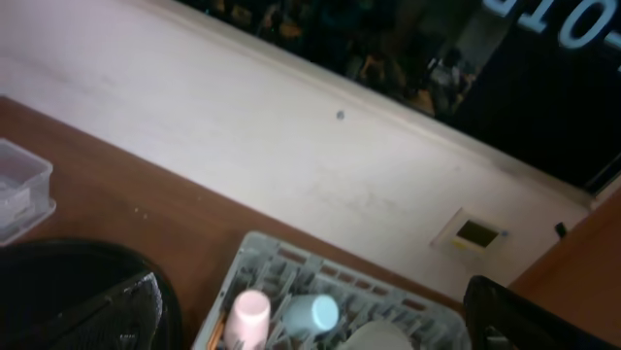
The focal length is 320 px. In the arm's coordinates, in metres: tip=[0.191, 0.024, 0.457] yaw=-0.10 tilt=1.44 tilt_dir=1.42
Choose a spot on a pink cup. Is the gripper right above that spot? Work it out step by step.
Pink cup: pixel (246, 329)
Going straight down, the gripper lands: below the picture
Error right in the picture ≈ 0.052 m
Error up in the picture ≈ 0.216 m
Picture right, in the arm's axes = (cos(yaw), sin(yaw)) = (cos(-0.10), sin(-0.10)) = (0.995, -0.100)
Picture up, in the arm's axes = (-sin(yaw), cos(yaw)) = (0.100, 0.995)
Move = error right × picture right + error up × picture up = 0.052 × (0.995, -0.100) + 0.216 × (0.100, 0.995) = (0.073, 0.210) m
Goal = tip + move = (0.191, 0.024) + (0.073, 0.210) = (0.264, 0.234) m
Distance to move = √(0.073² + 0.210²) = 0.222 m
Lined up (within 0.02 m)? 0.222 ≥ 0.02, so no
